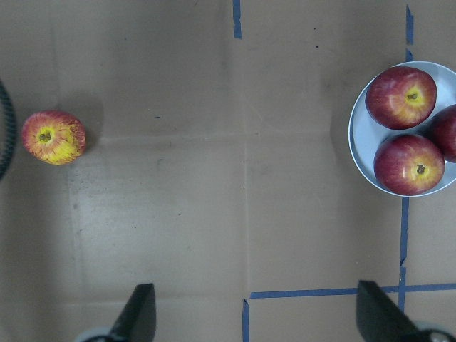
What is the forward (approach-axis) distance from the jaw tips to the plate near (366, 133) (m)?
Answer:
0.308
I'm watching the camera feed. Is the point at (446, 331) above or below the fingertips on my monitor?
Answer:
below
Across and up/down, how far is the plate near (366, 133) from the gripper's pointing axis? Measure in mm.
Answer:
right 178; up 82
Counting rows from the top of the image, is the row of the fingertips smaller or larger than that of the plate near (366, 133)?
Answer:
larger
